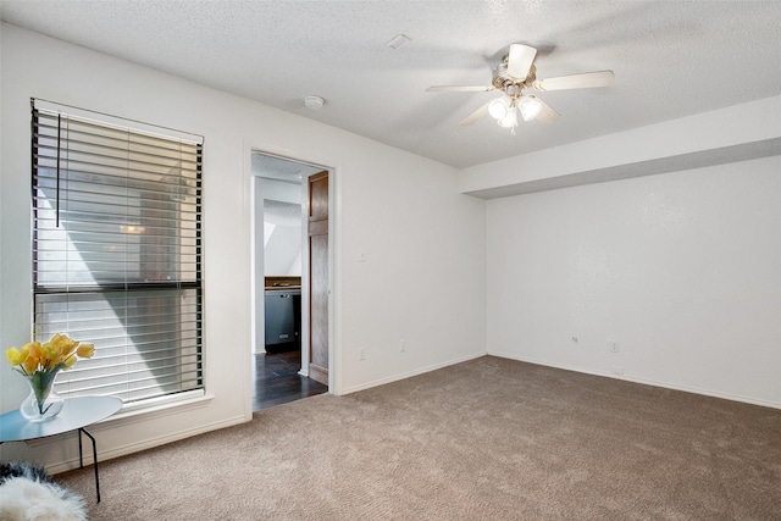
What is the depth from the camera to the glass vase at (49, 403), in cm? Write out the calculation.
Edge pixels: (19, 406), (63, 406)
Actual size parallel to the image plane ≈ 22.2 cm
Size in pixels = 63 − 19 = 44 px
Focal length ≈ 370 px
Distance = focal length × actual size ÷ size in pixels = 370 × 22.2 ÷ 44 = 186.7 cm
